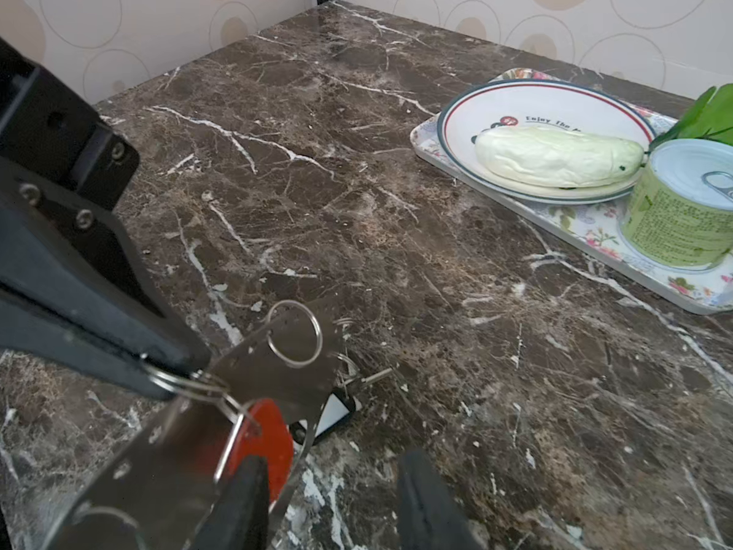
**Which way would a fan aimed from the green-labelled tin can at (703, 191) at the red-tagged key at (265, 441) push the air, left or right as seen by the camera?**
left

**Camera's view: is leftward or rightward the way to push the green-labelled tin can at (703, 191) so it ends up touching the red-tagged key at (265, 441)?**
leftward

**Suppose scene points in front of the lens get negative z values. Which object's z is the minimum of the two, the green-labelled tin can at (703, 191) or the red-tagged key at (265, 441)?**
the green-labelled tin can

